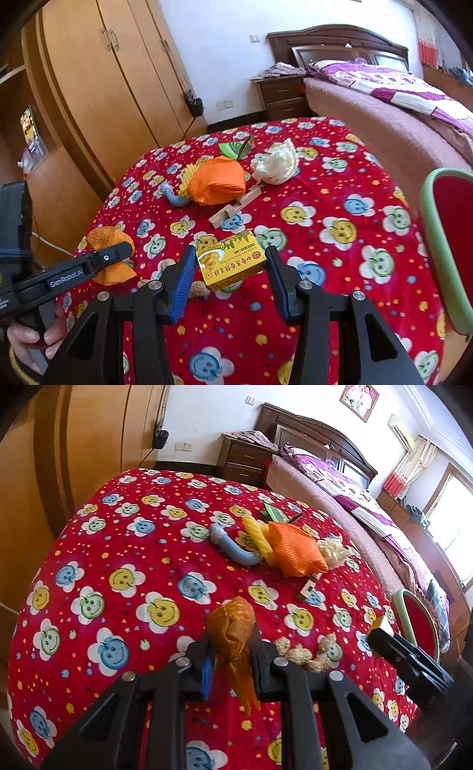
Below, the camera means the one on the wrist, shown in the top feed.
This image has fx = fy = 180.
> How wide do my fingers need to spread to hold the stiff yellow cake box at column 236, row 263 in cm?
4.0 centimetres
